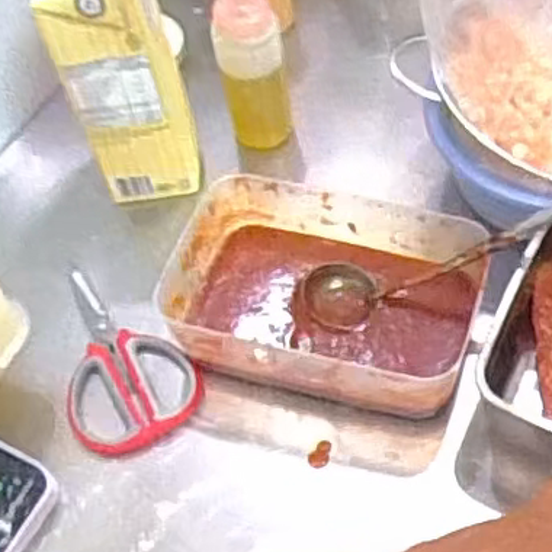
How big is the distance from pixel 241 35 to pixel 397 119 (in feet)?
0.607

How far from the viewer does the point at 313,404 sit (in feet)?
1.991

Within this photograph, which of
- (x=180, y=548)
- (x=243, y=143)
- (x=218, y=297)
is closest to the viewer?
(x=180, y=548)

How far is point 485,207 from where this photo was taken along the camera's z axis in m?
0.641

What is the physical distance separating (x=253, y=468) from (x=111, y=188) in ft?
0.912

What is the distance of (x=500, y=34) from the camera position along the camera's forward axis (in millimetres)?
664

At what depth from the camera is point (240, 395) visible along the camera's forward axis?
2.054 feet

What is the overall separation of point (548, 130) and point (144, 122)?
0.303 m

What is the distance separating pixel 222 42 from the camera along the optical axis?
0.690m

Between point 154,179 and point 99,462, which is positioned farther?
point 154,179

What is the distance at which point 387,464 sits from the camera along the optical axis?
0.586 meters

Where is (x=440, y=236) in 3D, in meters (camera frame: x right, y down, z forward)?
(0.122, -0.029, 0.621)

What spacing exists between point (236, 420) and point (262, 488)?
0.193 ft

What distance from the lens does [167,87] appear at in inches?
26.51

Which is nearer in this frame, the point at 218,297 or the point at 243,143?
the point at 218,297

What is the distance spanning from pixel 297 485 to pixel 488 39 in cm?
36.9

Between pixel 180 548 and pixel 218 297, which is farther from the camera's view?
pixel 218 297

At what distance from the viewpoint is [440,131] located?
63.0 centimetres

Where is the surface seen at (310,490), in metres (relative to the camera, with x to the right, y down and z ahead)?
(0.023, 0.147, 0.567)

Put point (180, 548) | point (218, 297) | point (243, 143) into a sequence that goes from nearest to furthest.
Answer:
point (180, 548), point (218, 297), point (243, 143)

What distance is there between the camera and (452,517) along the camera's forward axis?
536mm

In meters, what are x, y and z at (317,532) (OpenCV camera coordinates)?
(0.027, 0.170, 0.545)

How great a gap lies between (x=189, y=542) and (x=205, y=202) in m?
0.248
